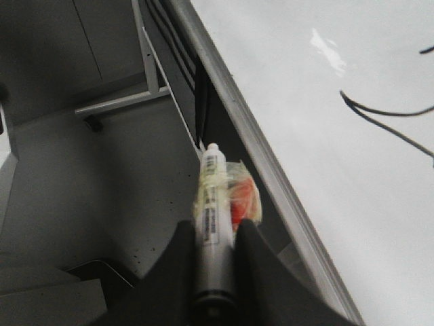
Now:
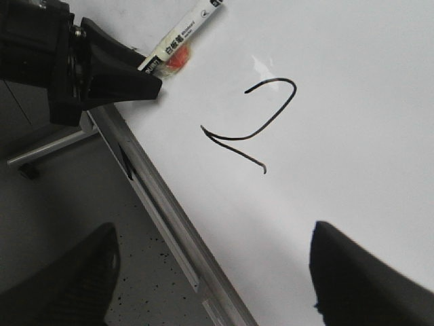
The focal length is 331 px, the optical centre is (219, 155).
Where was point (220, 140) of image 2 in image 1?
[367, 113]
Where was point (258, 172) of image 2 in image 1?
[423, 162]
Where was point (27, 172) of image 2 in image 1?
[91, 123]
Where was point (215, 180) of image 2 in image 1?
[350, 163]
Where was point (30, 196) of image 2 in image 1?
[92, 147]
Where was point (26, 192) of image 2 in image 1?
[89, 143]
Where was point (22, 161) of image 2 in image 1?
[88, 112]
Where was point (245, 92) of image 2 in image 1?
[420, 52]
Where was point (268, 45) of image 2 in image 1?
out of view
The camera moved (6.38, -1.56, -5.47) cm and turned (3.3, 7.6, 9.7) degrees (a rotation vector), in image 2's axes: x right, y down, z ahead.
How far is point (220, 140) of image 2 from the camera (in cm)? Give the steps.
Same point in image 1: (367, 113)
Lens distortion: small
With the camera's turn undone = (367, 113) rotated by (-3.3, -7.6, -9.7) degrees = (309, 114)
Shift in x = 309 - 220 = 89 px
Pixels from centre = 309 - 219 = 90 px
Depth = (focal length * move right - pixels from centre * move ahead) / shift = (331 * 6.38 - 90 * (-5.47)) / 89 = (2111.78 - (-492.3)) / 89 = 2604.08 / 89 = 29.3 cm
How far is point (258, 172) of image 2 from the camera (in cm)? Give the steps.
Same point in image 1: (423, 162)
Lens distortion: small
With the camera's turn undone = (423, 162) rotated by (-3.3, -7.6, -9.7) degrees = (367, 151)
Shift in x = 367 - 258 = 109 px
Pixels from centre = 367 - 219 = 148 px
Depth = (focal length * move right - pixels from centre * move ahead) / shift = (331 * 6.38 - 148 * (-5.47)) / 109 = (2111.78 - (-809.56)) / 109 = 2921.34 / 109 = 26.8 cm
